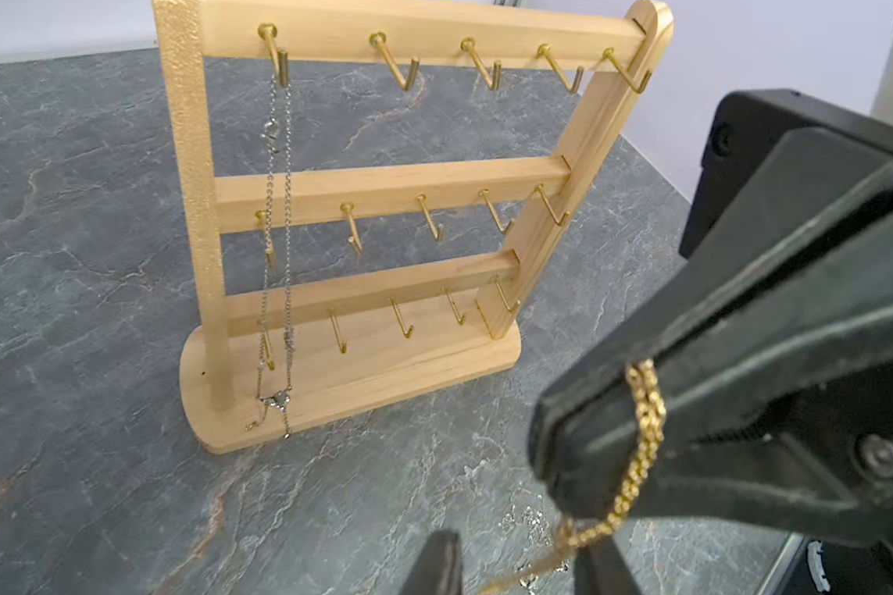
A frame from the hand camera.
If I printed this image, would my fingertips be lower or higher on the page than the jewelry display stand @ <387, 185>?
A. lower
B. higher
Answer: A
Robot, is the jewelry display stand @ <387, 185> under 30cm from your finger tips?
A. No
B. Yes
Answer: B
